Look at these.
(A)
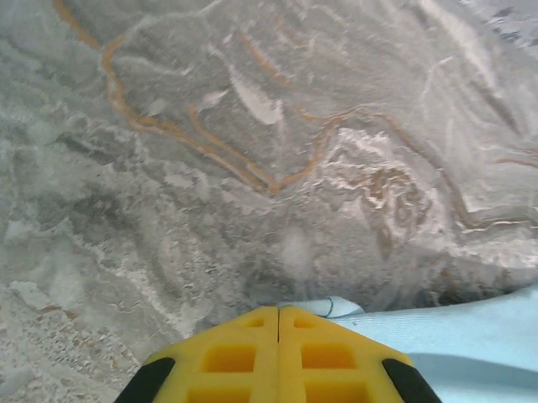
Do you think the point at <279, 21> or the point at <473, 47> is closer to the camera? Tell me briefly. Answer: Looks like the point at <279, 21>.
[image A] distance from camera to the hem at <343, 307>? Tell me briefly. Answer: About 154 mm.
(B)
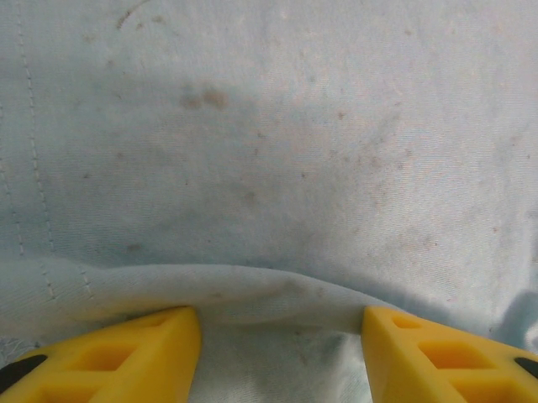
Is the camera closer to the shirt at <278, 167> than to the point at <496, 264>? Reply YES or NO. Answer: YES.
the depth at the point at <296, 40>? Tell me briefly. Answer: Depth: 105 mm.
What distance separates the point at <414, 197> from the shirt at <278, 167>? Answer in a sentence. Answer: I get 53 mm.
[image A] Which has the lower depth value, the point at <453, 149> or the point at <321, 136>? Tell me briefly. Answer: Closer: the point at <321, 136>
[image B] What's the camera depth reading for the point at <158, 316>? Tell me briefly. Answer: Looks like 83 mm.
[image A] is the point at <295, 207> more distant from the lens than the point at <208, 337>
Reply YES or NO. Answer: YES.
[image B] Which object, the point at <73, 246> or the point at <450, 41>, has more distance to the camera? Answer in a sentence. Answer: The point at <450, 41> is the farther one.
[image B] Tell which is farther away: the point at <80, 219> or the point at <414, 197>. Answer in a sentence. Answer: The point at <414, 197> is further.
